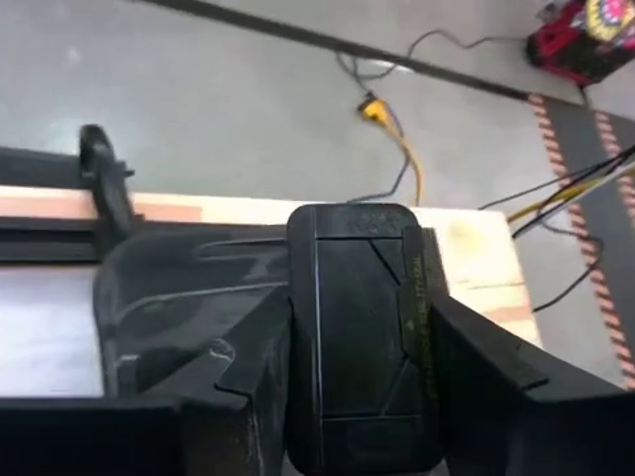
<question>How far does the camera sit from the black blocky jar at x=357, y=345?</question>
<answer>8.9 cm</answer>
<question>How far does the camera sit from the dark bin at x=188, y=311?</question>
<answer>18.1 cm</answer>
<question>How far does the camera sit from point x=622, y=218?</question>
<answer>229.4 cm</answer>
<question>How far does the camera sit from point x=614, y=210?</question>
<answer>228.7 cm</answer>
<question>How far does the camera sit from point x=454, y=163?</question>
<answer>181.0 cm</answer>
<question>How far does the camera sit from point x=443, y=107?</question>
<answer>190.2 cm</answer>
